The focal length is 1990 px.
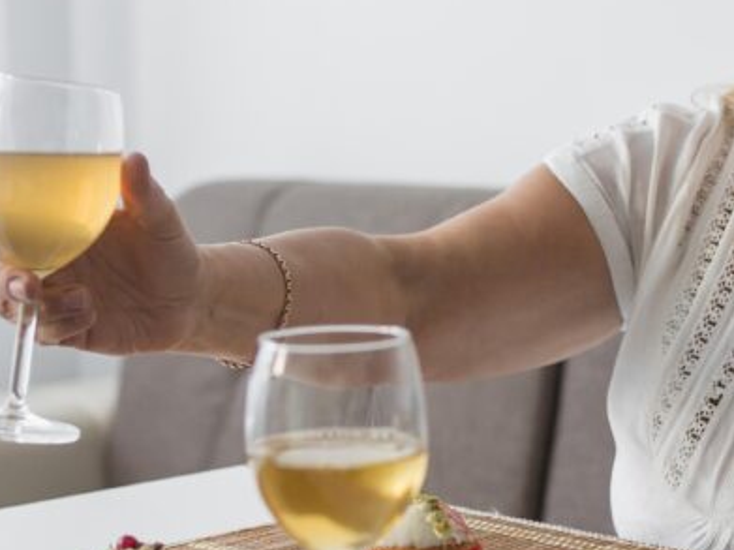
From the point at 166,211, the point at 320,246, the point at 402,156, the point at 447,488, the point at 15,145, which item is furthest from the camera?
the point at 402,156

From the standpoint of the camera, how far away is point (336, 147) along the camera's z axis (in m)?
3.27

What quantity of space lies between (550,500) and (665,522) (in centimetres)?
77

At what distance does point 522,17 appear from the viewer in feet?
9.68

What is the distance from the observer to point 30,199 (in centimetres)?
122

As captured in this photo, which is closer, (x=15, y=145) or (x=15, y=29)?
(x=15, y=145)

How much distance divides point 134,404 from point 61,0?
946 millimetres

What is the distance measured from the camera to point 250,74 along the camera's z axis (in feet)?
11.3

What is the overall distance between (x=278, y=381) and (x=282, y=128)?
97.2 inches

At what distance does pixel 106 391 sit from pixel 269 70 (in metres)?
0.62

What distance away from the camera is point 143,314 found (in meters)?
1.53

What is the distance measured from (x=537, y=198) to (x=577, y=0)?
1.00 m

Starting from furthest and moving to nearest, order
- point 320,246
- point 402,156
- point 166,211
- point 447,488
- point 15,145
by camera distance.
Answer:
point 402,156, point 447,488, point 320,246, point 166,211, point 15,145

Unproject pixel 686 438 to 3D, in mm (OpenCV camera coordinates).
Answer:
(282, 144, 1752)

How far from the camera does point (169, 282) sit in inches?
60.3

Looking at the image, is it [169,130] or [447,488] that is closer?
[447,488]

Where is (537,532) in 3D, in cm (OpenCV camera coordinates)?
(12, 19, 144)

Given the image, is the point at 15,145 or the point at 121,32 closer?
the point at 15,145

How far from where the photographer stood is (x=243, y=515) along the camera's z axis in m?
1.53

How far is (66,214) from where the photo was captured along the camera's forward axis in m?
1.22

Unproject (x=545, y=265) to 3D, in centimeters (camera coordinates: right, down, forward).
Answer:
(17, -1, 190)

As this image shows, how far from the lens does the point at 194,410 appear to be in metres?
2.92

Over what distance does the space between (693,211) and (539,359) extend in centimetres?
22
